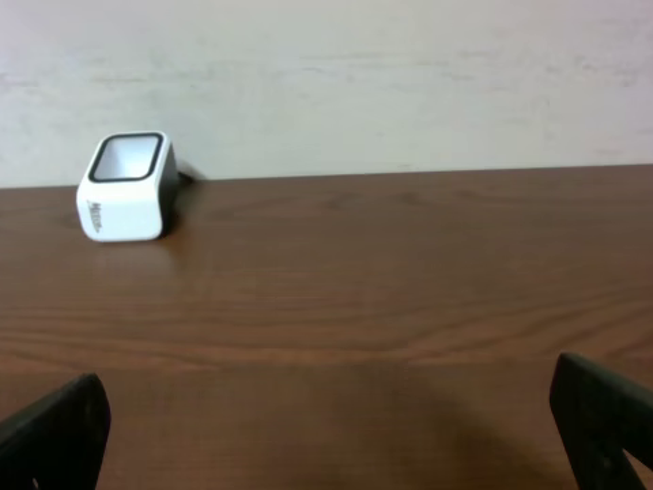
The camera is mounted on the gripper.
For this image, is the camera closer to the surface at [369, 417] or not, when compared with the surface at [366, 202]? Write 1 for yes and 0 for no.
1

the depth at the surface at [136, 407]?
Roughly 29.2 cm.

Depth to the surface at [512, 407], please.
Roughly 28.4 cm.

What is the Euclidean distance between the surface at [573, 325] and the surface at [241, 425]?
Roughly 26.0 cm.

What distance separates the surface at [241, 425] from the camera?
Roughly 27.9 cm.

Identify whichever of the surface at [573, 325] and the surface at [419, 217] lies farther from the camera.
The surface at [419, 217].

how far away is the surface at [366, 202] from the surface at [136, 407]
Roughly 34.3 cm.

